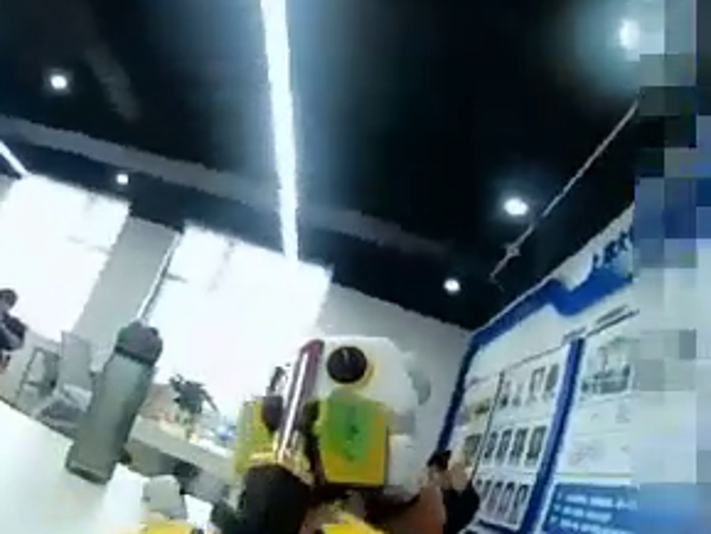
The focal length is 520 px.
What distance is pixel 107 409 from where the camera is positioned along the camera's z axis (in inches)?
26.90

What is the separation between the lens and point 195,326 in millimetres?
4590

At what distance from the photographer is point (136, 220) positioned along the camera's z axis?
4.81m

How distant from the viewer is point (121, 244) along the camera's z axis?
4.69m

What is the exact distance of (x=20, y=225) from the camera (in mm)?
4537

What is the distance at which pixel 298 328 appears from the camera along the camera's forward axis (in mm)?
4730
